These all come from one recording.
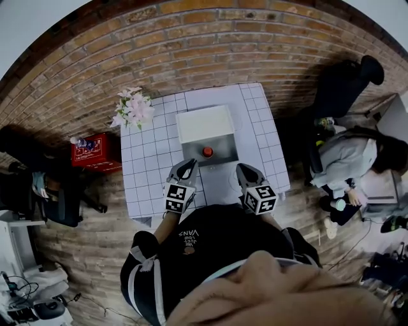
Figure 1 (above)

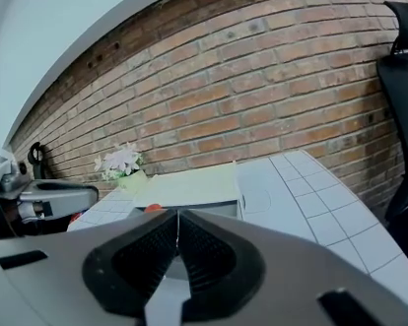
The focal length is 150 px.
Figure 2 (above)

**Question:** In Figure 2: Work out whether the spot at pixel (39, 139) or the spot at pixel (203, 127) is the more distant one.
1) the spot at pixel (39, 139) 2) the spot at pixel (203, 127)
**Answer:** 1)

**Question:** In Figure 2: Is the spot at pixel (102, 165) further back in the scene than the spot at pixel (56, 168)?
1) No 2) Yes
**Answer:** 1)

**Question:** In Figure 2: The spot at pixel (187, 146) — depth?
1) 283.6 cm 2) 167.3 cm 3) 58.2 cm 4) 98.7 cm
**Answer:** 3)

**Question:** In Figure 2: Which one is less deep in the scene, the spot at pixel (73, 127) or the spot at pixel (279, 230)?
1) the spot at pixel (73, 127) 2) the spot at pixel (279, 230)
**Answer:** 2)

